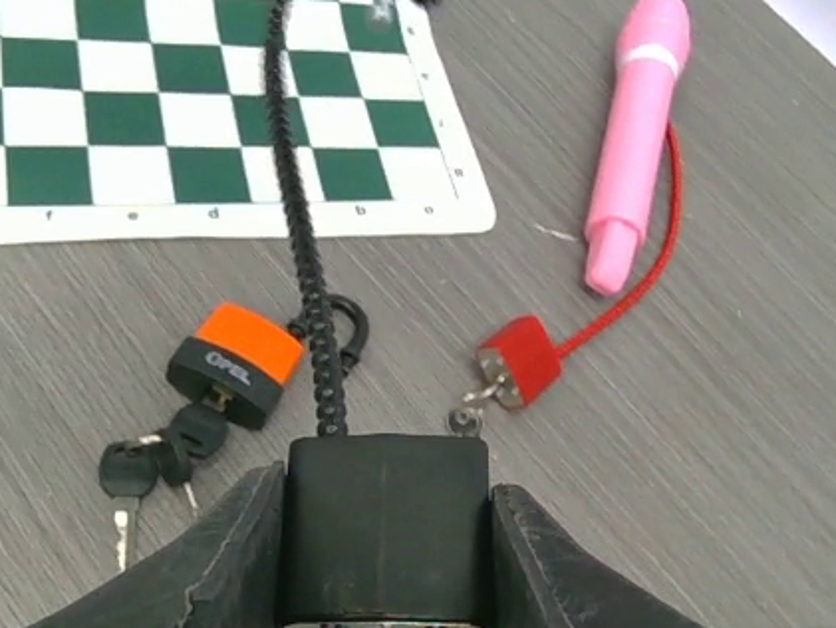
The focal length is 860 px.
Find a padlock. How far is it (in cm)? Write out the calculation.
Position in the image: (235, 362)
Endpoints: (190, 338), (283, 388)
Span in pixels = sqrt((283 - 190)**2 + (388 - 338)**2) = 106 px
Actual span ~ 4.3 cm
Depth = focal length * actual span / span in pixels = 860 * 4.3 / 106 = 34.9 cm
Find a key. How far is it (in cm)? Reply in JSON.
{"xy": [130, 471], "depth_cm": 33.5}
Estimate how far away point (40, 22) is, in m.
0.441
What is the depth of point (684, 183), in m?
0.521
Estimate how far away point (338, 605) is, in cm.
12.7
